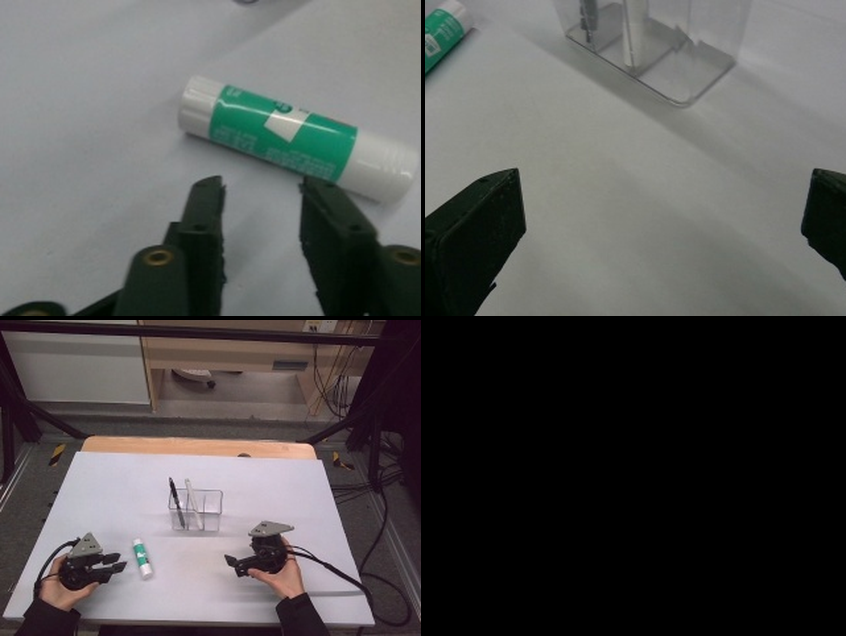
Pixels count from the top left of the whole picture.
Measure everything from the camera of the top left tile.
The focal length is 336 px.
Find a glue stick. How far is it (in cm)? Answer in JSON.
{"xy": [298, 139], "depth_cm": 13.3}
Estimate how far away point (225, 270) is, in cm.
12.8
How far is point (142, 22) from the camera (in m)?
0.19
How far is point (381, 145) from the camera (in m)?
0.13
